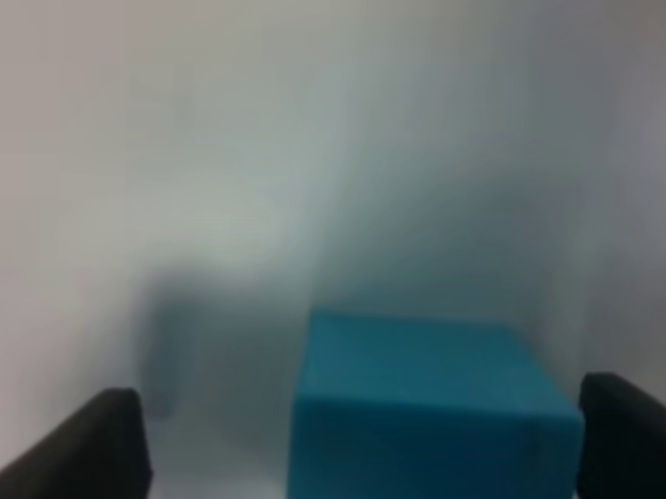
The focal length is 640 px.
Guess how far the blue cube seen at (438, 411) is from the lens. Use a full sentence. In this image, the depth of the blue cube seen at (438, 411) is roughly 3.2 inches.
What's the length of the vector from pixel (356, 246) to the blue cube seen at (438, 411)? Use a full sentence. The 3D distance between pixel (356, 246) and the blue cube seen at (438, 411) comes to 1.8 inches.
Tell me how far into the scene pixel (361, 136) sits, measured from the camera. Use a full sentence. In camera coordinates, pixel (361, 136) has a depth of 4.7 inches.
closer one? pixel (426, 351) / pixel (263, 464)
Use a full sentence. Looking at pixel (426, 351) and pixel (263, 464), what sits nearer the lens is pixel (426, 351).
How far is pixel (356, 246) from where the picture was taken? Use a full sentence. The distance from the camera to pixel (356, 246) comes out to 4.8 inches.
